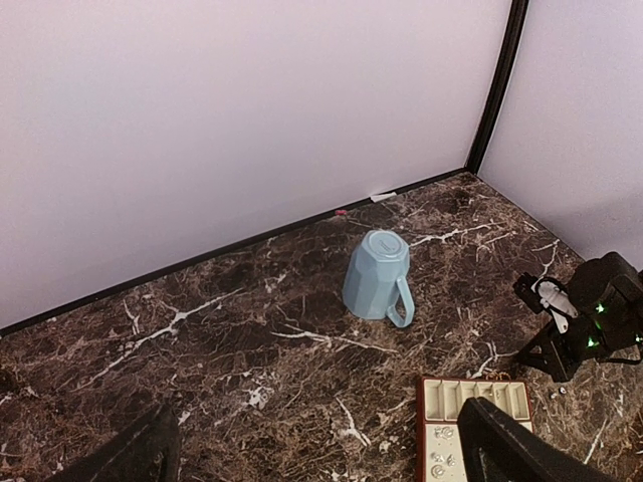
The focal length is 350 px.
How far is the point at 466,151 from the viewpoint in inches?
32.65

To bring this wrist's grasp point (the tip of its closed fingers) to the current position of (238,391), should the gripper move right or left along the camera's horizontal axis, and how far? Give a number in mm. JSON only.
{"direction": "left", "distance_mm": 92}

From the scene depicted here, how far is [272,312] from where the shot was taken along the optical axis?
47.2cm

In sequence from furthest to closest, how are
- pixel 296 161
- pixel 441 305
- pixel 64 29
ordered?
pixel 296 161
pixel 441 305
pixel 64 29

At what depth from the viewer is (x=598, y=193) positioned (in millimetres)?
586

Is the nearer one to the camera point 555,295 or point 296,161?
point 555,295

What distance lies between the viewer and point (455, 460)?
0.997ft

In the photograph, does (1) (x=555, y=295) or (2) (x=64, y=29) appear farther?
(1) (x=555, y=295)

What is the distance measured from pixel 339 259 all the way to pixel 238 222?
7.01 inches

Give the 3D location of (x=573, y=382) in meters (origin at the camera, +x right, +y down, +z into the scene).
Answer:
(0.396, 0.212, 0.392)

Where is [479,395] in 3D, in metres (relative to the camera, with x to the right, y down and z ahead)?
(0.210, 0.192, 0.373)

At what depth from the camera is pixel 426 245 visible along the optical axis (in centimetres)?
59.8

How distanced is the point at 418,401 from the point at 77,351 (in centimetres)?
45.6

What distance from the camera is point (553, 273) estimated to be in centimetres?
56.3

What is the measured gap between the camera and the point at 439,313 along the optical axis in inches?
19.16

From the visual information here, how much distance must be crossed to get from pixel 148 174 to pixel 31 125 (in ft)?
0.575

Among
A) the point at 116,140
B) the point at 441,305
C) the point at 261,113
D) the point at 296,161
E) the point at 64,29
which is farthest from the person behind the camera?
the point at 296,161

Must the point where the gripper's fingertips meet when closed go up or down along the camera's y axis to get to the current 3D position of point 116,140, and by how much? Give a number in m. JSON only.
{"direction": "up", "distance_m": 0.183}

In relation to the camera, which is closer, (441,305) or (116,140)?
(116,140)

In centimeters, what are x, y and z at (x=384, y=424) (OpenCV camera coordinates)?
(8.3, 21.3, 36.2)

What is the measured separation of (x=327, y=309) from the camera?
0.482m

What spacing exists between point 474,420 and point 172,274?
0.501 m

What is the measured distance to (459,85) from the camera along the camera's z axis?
2.148ft

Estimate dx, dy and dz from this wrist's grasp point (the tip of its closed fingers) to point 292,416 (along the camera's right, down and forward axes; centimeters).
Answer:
(-2.6, 14.6, 27.2)

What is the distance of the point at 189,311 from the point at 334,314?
0.672 feet

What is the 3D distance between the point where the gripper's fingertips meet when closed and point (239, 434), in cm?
30.9

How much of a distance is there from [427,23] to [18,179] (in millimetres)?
678
